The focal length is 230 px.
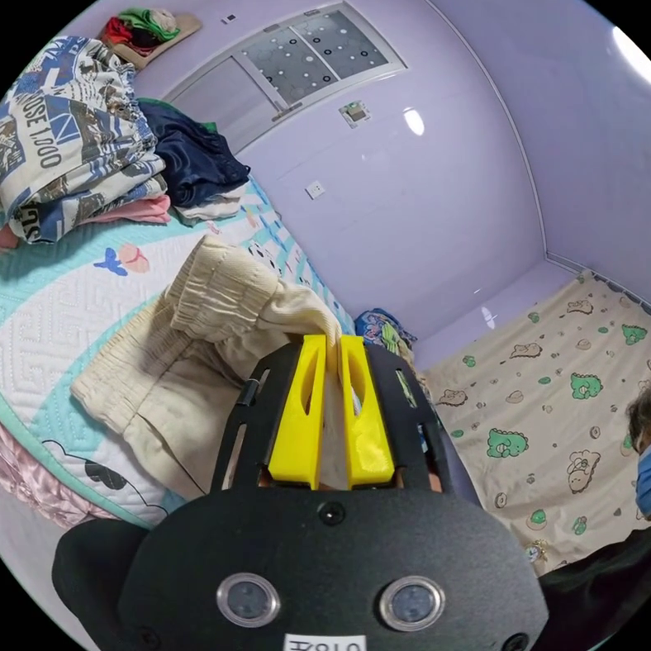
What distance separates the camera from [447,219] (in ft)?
5.224

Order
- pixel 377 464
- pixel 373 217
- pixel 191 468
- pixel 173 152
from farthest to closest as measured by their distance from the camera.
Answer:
pixel 373 217
pixel 173 152
pixel 191 468
pixel 377 464

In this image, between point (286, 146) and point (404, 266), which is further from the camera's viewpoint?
point (404, 266)

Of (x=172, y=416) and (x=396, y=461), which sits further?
(x=172, y=416)

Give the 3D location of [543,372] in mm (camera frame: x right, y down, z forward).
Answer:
(1418, 294, 1075)

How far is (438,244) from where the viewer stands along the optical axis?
1.688 m

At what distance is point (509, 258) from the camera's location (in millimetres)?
1758

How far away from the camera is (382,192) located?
1483mm

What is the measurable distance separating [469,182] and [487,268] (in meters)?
0.804

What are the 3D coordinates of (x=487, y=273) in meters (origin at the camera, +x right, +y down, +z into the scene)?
(1.524, -0.502, 1.830)

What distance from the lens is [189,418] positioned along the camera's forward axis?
0.665 ft

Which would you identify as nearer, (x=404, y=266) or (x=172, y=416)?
(x=172, y=416)

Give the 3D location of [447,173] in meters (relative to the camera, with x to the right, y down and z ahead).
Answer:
(0.921, -1.187, 1.411)

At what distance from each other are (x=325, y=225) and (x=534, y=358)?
176.2 cm

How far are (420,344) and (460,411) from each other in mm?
850

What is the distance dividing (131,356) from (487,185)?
233.0 centimetres

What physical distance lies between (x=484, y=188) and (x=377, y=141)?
3.242 ft

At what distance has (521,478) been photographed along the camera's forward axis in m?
0.796

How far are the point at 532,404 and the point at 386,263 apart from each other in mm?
1439

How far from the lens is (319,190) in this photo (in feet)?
4.762

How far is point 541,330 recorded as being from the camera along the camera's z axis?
127.5 centimetres

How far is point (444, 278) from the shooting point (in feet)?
6.032

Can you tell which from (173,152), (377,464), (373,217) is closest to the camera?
(377,464)
